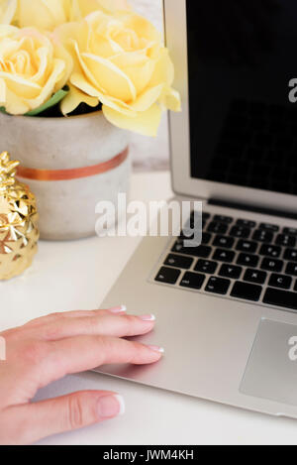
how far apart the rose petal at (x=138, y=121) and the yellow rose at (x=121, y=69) 4.0 centimetres
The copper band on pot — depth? 60.9 centimetres
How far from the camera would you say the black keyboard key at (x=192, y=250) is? 61.2 centimetres
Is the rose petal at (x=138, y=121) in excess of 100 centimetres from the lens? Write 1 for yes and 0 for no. 0
